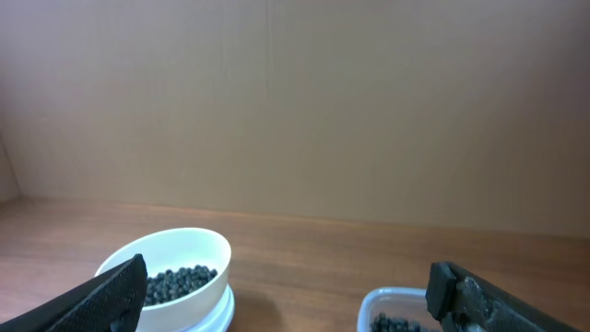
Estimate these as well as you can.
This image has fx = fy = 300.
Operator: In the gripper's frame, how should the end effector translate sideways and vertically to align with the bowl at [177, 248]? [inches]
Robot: 7.1 inches to the left; 9.5 inches down
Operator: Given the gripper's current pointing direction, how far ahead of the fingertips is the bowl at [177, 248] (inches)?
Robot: 11.7 inches
